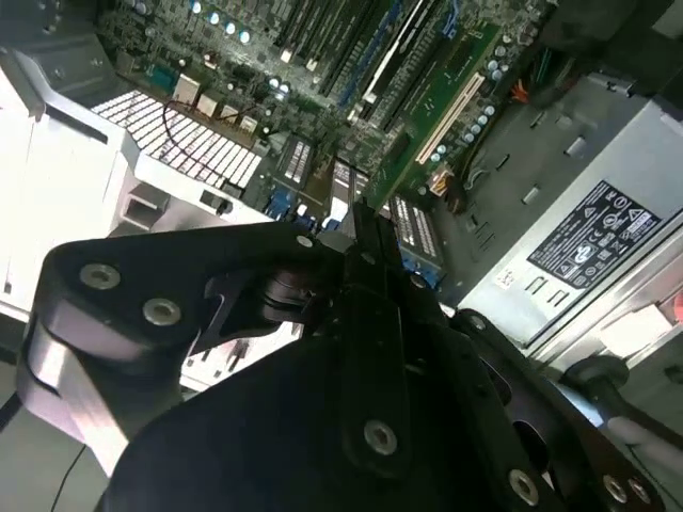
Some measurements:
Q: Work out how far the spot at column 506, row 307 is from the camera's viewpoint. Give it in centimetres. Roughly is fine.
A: 29
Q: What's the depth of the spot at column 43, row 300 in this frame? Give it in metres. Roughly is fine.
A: 0.07
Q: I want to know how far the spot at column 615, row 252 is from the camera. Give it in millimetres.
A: 265
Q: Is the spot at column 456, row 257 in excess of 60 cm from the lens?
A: no
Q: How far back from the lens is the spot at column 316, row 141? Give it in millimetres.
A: 385
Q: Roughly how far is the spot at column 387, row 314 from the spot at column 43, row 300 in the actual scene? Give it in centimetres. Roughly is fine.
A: 7
